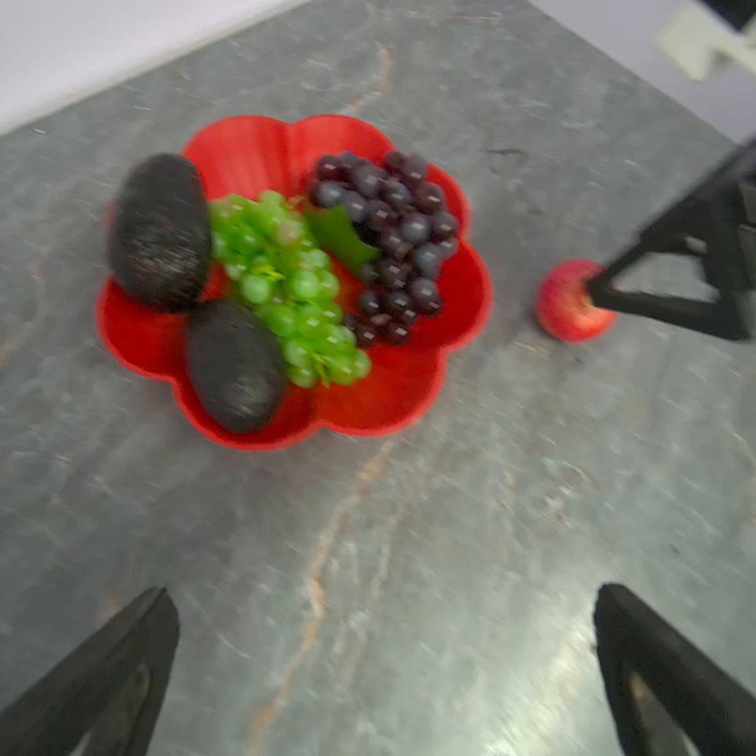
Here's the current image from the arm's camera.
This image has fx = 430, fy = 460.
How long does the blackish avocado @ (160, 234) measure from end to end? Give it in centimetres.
8.7
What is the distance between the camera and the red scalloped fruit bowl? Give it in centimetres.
33.4
